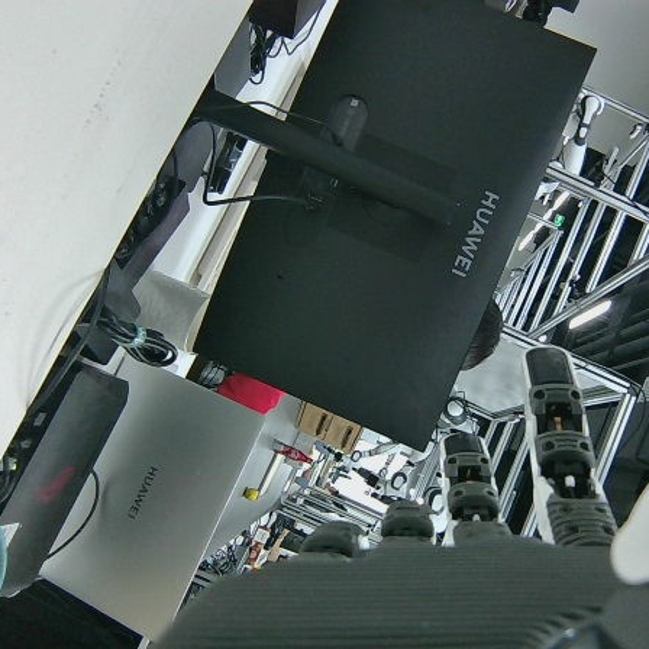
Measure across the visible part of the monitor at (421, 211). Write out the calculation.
Actual span ≈ 28.9 cm
Opposite edges: (277, 148), (509, 250)
Span in pixels = √((509 - 277)² + (250 - 148)²) = 253 px
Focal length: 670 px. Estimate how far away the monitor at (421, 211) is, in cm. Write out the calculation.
Depth = focal length × actual span / span in pixels = 670 × 28.9 / 253 = 76.5 cm
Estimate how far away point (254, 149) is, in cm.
102.6
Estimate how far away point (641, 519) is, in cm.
8.3
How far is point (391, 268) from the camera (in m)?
0.80
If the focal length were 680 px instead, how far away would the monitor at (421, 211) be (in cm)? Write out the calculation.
Depth = focal length × actual span / span in pixels = 680 × 28.9 / 253 = 77.7 cm
